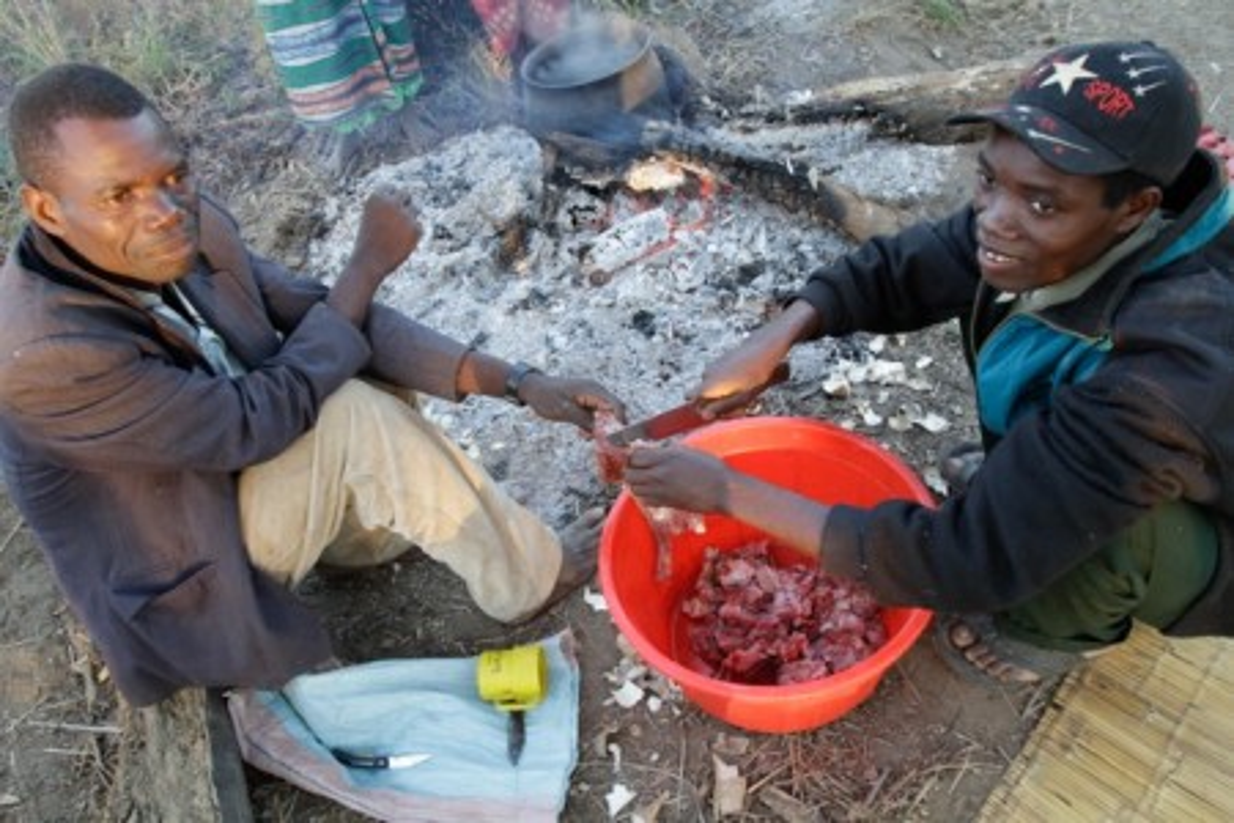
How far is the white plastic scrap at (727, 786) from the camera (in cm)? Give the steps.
Endpoints: (720, 757), (719, 818)
Actual size ≈ 14.7 cm
Apparent size = sqrt((720 - 719)^2 + (818 - 757)^2) = 61 px
Focal length ≈ 1000 px
Depth = focal length * actual size / apparent size = 1000 * 14.7 / 61 = 241.0 cm
